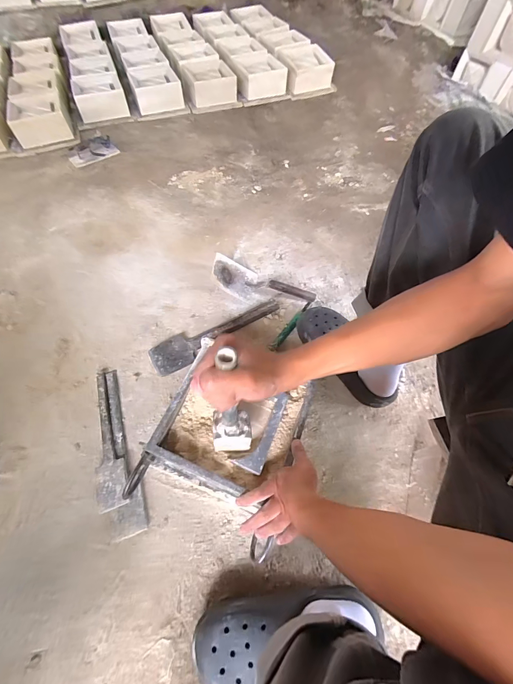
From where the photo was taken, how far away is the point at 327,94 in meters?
1.48

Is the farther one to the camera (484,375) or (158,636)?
(158,636)

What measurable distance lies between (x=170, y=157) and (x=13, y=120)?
58.8 cm

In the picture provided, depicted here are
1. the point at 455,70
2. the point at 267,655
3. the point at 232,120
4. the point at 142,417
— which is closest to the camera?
the point at 267,655

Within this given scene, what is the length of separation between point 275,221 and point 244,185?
24.3 centimetres

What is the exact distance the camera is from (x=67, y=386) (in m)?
0.69

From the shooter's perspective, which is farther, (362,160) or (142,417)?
(362,160)

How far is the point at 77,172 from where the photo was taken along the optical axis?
1.05m

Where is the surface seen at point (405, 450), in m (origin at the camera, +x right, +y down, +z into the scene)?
(0.304, 0.218, 0.654)

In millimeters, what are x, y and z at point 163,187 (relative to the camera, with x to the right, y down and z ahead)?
(-327, -545, 1032)

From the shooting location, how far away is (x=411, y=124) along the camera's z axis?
1.45m

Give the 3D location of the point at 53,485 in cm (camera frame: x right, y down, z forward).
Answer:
(-38.9, 27.0, 59.6)

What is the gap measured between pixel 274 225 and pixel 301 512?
839 millimetres

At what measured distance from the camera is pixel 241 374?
0.30 m

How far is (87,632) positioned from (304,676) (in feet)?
1.30

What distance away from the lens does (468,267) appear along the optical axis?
0.33 metres

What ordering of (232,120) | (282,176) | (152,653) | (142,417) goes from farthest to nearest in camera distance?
(232,120)
(282,176)
(142,417)
(152,653)

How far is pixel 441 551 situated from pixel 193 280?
29.58 inches

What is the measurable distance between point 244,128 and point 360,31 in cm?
150.3

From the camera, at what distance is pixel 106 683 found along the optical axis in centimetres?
47.8

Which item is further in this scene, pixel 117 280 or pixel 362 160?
pixel 362 160

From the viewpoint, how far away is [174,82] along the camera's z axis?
48.08 inches

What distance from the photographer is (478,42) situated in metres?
1.58
